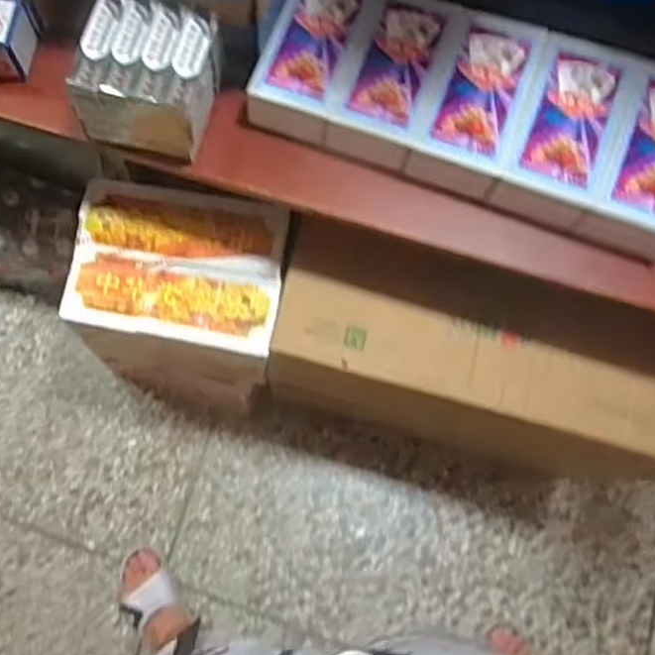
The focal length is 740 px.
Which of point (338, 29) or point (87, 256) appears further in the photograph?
point (87, 256)

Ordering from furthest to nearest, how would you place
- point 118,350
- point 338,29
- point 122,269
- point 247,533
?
1. point 247,533
2. point 118,350
3. point 122,269
4. point 338,29

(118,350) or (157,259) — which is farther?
(118,350)

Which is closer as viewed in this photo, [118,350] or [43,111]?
[43,111]

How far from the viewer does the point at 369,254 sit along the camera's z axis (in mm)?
1106

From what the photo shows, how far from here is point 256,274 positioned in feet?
3.493

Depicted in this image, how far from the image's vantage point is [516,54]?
2.933 ft

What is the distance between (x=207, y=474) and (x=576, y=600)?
0.727 meters

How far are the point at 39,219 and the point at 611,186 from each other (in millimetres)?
978

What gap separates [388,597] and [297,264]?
0.750 metres

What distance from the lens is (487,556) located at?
5.073 ft

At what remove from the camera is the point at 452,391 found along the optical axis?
3.504 feet

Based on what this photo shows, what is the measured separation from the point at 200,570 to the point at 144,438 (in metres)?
0.280

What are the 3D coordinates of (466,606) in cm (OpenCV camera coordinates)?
(24.4, 52.4, 151.0)

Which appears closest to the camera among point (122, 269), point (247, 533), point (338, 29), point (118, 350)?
point (338, 29)

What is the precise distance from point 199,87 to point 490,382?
55.7cm

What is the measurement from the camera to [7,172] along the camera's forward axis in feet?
4.457

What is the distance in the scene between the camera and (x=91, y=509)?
4.798 ft

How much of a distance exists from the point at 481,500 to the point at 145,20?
1.161 meters

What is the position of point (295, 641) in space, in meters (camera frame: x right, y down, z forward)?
(-0.072, 0.590, 1.443)

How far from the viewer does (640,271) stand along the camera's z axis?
0.926 meters

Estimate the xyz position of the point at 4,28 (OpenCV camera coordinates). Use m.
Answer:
(-0.393, -0.367, 0.828)

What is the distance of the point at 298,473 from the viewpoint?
1531mm
